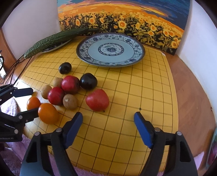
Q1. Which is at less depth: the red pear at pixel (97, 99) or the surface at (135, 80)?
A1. red pear at pixel (97, 99)

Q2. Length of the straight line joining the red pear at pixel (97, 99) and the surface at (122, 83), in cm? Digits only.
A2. 6.6

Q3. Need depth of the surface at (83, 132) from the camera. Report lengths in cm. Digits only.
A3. 10.8

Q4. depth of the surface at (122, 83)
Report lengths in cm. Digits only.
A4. 15.2

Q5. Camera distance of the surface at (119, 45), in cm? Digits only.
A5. 21.1

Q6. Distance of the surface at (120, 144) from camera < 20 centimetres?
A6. Yes.

